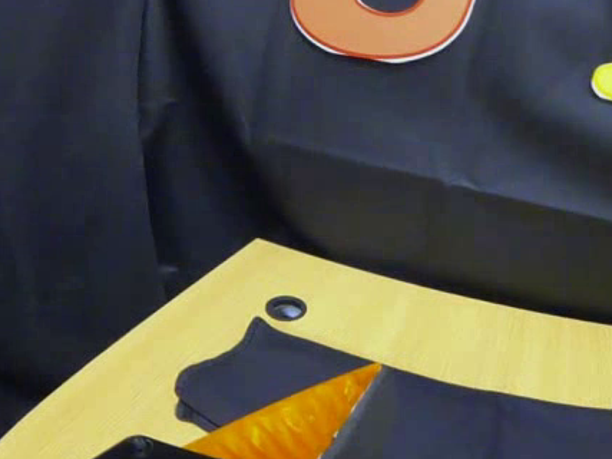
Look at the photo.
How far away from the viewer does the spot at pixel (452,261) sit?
~62.4 cm
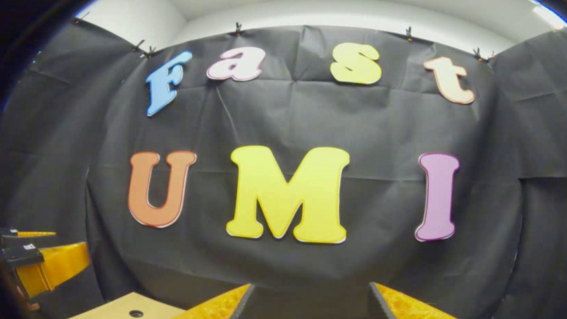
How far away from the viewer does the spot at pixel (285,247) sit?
~57.1 cm
